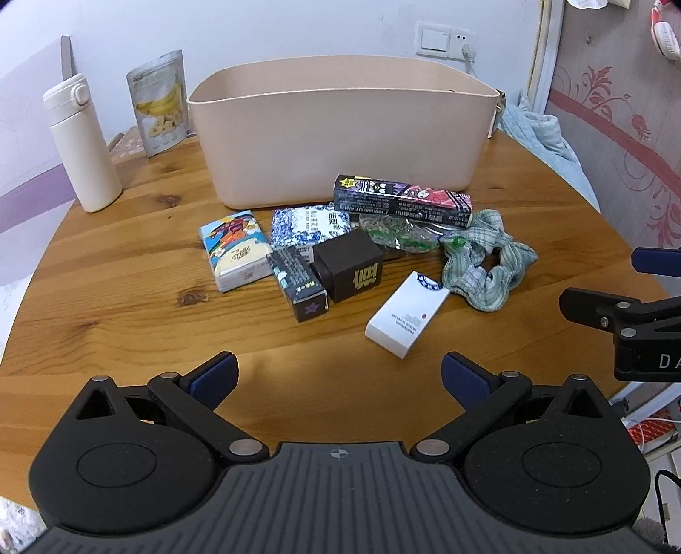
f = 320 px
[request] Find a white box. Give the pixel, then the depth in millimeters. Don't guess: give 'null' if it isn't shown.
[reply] column 406, row 313, 203mm
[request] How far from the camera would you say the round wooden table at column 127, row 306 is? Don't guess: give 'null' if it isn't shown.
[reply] around 219mm
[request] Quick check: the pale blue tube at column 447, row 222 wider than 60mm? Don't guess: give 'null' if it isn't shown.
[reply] null
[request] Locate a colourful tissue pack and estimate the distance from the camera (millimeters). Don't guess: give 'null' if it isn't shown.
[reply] column 233, row 251, 230mm
